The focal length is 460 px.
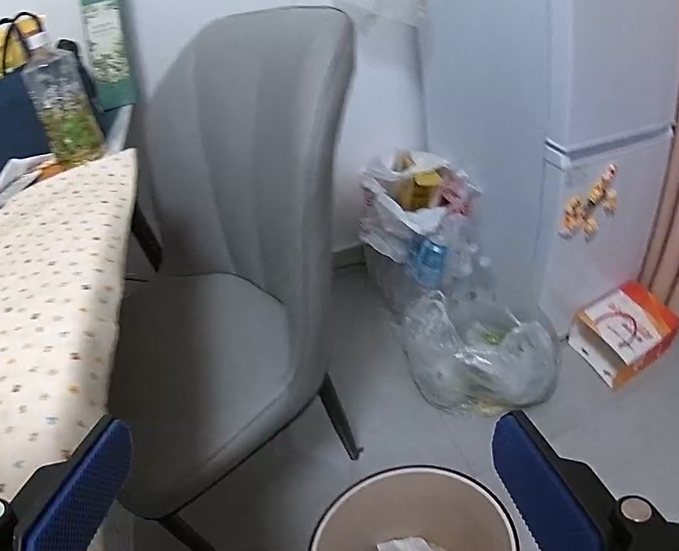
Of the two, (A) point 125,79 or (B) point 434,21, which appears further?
(B) point 434,21

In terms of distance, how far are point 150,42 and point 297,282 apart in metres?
0.76

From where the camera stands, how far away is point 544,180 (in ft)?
2.81

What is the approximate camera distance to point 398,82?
1167 mm

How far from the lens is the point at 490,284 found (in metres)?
1.14

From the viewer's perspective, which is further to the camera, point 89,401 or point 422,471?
point 422,471

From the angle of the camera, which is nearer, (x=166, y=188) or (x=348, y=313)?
(x=166, y=188)

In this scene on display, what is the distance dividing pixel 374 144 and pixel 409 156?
0.11 m

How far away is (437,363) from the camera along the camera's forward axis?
98.8cm

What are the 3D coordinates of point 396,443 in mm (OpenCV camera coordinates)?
(134, 387, 1005)

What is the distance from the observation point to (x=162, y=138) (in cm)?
75.1

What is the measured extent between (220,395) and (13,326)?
34.4 cm

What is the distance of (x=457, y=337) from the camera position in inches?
37.74

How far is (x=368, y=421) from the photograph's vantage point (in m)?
1.06

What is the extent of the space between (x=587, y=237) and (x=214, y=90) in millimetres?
839

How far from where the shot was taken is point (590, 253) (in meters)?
0.97

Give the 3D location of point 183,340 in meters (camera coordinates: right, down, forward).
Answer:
(-0.257, 0.108, 0.724)

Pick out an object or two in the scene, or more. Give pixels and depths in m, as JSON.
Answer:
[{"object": "orange box", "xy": [624, 333], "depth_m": 1.000}, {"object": "round beige waste bin", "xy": [490, 501], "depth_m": 0.476}, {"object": "grey chair", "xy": [251, 222], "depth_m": 0.756}, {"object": "white bag", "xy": [418, 220], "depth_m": 1.041}, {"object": "fridge", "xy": [572, 73], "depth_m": 0.670}]
